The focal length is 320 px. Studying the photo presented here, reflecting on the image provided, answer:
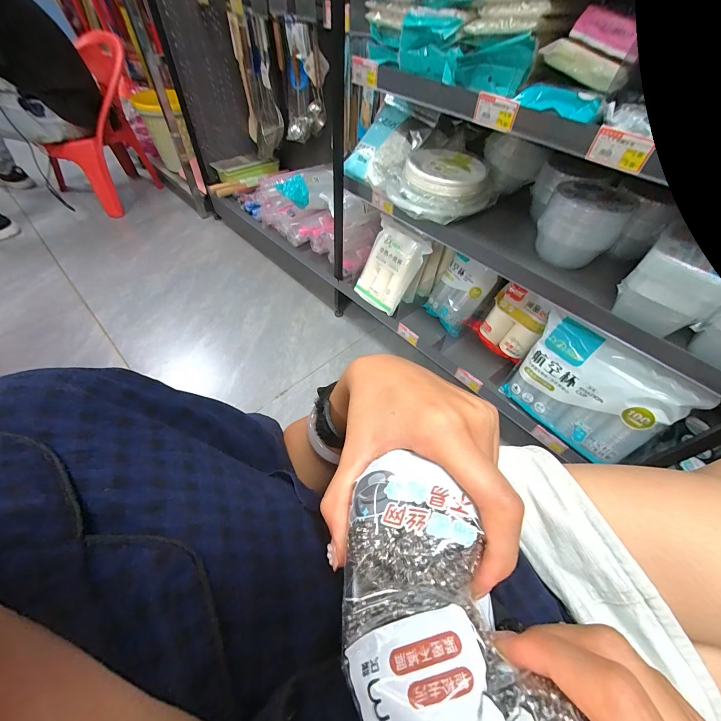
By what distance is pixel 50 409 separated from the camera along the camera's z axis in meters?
0.148

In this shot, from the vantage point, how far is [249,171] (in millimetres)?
1260

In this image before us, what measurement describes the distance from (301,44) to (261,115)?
26.9 centimetres

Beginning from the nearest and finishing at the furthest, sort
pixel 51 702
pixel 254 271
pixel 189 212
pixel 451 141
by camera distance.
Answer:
pixel 51 702 → pixel 451 141 → pixel 254 271 → pixel 189 212

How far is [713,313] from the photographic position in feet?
1.477

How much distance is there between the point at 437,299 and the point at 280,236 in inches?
23.65

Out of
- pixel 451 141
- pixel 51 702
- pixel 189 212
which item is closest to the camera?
pixel 51 702

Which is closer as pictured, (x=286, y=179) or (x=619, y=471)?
(x=619, y=471)

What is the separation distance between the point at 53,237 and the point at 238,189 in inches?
30.09

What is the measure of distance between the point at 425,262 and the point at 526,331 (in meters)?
0.326

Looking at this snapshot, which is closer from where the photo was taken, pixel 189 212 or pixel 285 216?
pixel 285 216

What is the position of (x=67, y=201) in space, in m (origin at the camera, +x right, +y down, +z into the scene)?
(-1.179, -0.641, 1.265)

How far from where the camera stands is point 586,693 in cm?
9.3

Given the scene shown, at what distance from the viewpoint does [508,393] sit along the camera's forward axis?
0.778 metres

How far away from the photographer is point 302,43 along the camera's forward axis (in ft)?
3.239

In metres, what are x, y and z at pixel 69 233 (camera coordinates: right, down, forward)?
(-1.158, -0.504, 1.252)

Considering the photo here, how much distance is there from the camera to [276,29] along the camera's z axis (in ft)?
3.031

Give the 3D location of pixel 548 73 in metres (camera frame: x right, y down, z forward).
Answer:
(0.296, -0.451, 0.495)

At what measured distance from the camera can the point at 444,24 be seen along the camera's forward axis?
52.8cm

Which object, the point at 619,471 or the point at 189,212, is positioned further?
the point at 189,212

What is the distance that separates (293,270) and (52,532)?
1.163 m

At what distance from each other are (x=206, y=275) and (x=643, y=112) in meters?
1.225

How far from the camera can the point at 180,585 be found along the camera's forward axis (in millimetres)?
124
